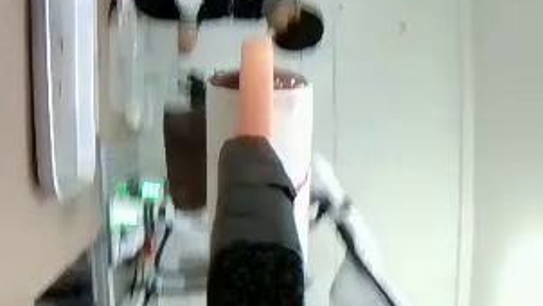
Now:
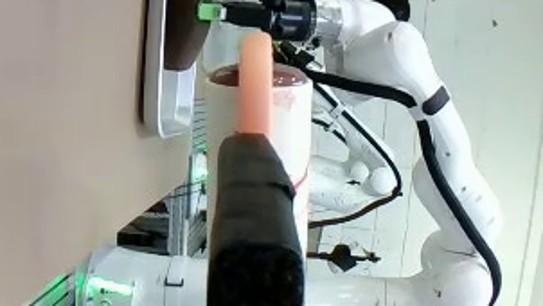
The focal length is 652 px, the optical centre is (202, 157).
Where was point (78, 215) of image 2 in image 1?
out of view
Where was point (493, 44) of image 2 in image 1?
[404, 50]
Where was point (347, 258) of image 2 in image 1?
hidden
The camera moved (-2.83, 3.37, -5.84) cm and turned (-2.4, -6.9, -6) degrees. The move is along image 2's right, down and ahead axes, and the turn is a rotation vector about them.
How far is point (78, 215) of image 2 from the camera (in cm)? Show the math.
In image 1: out of view, so can't triangulate
Depth: about 68.1 cm
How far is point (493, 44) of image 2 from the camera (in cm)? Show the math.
In image 1: (404, 50)
Lens distortion: too large to triangulate
Depth: about 370.9 cm
